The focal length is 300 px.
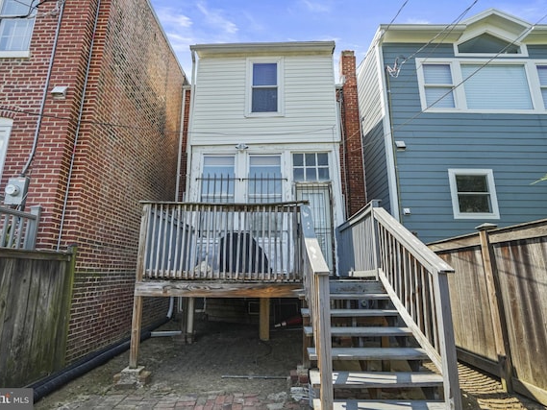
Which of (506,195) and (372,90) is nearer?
(506,195)

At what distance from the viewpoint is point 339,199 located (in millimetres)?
6860

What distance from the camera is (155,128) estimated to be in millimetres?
7724

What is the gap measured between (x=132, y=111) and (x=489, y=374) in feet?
24.8

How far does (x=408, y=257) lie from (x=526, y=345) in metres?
1.56

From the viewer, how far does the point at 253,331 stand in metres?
6.79

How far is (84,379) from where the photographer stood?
3.97 m

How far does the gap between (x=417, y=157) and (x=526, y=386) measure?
498 centimetres

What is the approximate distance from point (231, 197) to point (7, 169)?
392cm

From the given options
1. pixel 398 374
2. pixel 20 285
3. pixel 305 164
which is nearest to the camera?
pixel 398 374

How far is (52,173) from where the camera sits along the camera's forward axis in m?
4.62

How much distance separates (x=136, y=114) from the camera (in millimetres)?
6693

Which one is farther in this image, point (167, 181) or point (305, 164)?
point (167, 181)

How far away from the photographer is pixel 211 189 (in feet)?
23.1

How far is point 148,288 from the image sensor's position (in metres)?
4.25

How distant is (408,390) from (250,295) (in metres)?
2.15

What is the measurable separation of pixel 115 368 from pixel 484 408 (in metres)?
4.60

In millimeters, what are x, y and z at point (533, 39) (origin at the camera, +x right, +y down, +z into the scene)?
(6476, -4125, 7584)

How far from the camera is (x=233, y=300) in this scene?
784 centimetres

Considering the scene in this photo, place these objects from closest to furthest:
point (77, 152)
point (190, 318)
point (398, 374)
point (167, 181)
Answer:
point (398, 374) < point (77, 152) < point (190, 318) < point (167, 181)

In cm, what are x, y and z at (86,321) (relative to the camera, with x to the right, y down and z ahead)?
(-287, 178, 468)

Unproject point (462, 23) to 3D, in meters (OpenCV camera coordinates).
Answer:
(4.62, -4.43, 7.42)
